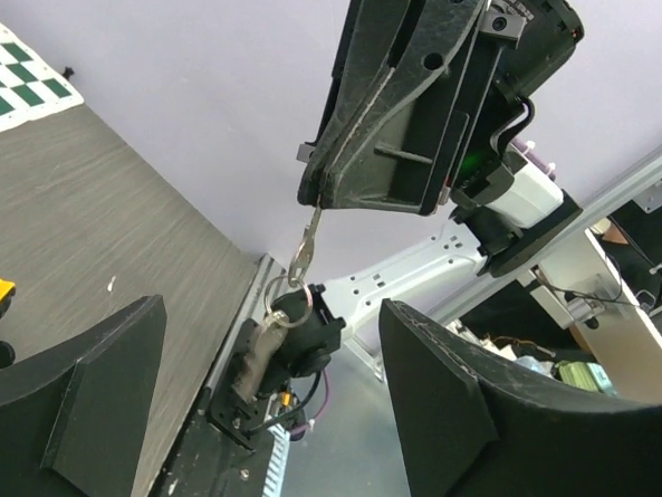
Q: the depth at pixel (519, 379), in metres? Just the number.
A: 0.086
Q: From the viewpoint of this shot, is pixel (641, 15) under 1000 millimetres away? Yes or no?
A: Yes
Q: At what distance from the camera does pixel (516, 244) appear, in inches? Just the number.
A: 22.3
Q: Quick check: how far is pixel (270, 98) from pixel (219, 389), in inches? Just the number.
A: 17.8
